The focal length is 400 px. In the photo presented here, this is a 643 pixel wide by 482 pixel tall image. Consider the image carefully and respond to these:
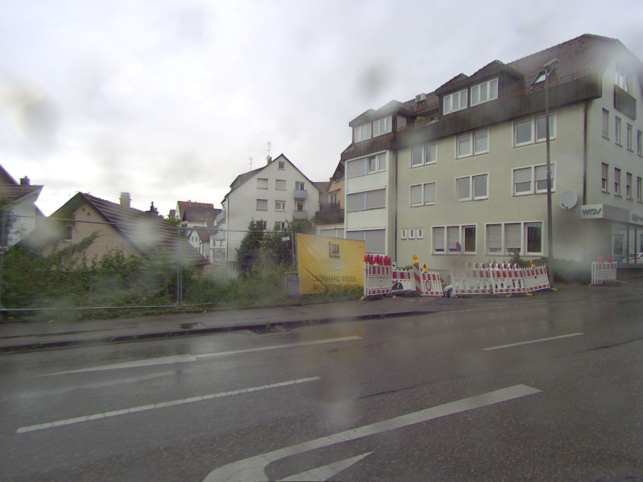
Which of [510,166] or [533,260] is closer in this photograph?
[533,260]

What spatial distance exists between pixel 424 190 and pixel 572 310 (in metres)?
11.7

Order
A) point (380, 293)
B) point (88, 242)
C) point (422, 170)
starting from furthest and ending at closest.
point (422, 170) → point (88, 242) → point (380, 293)

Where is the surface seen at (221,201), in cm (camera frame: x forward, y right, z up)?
(6295, -1611, 604)

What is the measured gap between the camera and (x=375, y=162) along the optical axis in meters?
31.4

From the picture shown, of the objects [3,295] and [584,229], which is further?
[584,229]

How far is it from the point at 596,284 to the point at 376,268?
12812 millimetres

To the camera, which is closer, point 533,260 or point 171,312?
point 171,312

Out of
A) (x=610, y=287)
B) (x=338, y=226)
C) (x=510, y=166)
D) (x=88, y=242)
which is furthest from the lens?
(x=338, y=226)

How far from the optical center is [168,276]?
34.1 feet

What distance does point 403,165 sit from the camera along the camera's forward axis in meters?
29.9

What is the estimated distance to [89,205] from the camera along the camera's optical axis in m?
15.8

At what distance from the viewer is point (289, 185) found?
53607mm

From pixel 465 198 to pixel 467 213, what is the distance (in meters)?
0.94

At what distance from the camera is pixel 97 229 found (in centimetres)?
1586

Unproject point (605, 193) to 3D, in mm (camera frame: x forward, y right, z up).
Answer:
(22229, 15456, 2467)

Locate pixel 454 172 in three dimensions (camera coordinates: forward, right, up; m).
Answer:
(26.49, 8.73, 4.37)

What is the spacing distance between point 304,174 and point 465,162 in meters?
30.8

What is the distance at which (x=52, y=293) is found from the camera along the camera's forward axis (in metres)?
8.50

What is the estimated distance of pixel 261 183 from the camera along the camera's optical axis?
52.4 m

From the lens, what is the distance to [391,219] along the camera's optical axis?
100 ft

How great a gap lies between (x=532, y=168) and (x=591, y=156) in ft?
8.91

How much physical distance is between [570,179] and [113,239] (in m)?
22.4
